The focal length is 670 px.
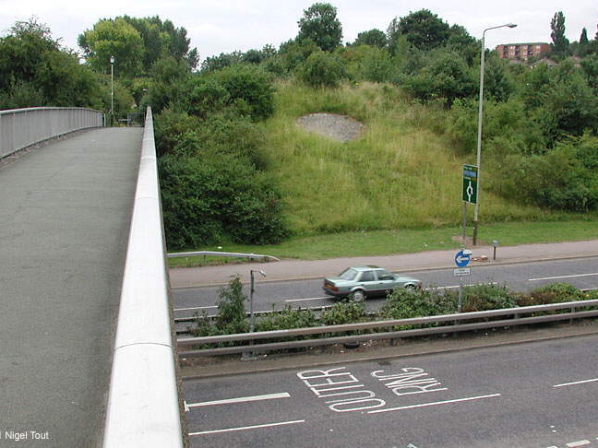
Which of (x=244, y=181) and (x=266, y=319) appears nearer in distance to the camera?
(x=266, y=319)

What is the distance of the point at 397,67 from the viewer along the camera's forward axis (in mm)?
61597

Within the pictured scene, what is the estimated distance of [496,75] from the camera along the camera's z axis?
52013mm

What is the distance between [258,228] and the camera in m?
32.4

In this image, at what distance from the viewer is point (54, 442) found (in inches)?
144

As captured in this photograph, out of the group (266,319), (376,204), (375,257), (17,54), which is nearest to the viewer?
(266,319)

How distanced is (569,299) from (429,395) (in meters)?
7.62

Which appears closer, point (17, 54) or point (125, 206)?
point (125, 206)

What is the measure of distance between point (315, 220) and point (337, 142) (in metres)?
10.2

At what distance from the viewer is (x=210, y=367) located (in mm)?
14286

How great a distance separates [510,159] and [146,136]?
27.8 metres

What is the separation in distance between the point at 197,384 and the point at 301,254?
1669 centimetres

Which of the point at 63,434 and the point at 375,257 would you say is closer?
the point at 63,434

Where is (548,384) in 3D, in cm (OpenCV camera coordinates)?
(499, 322, 1328)

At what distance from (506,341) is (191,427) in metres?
8.50

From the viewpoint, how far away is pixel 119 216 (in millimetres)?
9555

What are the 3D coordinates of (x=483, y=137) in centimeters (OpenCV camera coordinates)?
(1182, -554, 4276)

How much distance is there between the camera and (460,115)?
43909mm

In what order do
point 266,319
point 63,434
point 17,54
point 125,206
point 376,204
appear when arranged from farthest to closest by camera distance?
1. point 17,54
2. point 376,204
3. point 266,319
4. point 125,206
5. point 63,434

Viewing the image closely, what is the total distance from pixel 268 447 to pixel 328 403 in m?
2.03

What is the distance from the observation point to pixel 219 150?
3712 centimetres

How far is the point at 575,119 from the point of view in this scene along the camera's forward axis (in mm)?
48768

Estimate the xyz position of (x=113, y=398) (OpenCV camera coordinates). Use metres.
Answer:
(-0.80, 0.76, 2.91)
